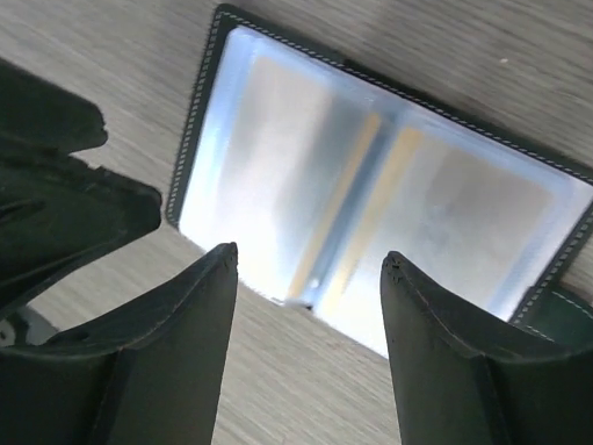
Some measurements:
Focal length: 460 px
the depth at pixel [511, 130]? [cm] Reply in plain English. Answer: The camera is separated from pixel [511, 130] by 14.7 centimetres.
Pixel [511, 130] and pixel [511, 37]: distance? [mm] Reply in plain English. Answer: A string stretched from pixel [511, 130] to pixel [511, 37] would measure 29 millimetres.
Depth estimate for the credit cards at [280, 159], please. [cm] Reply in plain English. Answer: Relative to the camera, the credit cards at [280, 159] sits at a depth of 17.9 centimetres.
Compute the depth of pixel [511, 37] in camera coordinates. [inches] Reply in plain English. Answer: Pixel [511, 37] lies at roughly 5.5 inches from the camera.
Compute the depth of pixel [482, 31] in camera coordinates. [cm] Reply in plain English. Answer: In camera coordinates, pixel [482, 31] has a depth of 14.1 centimetres.
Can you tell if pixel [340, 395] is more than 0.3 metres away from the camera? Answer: no
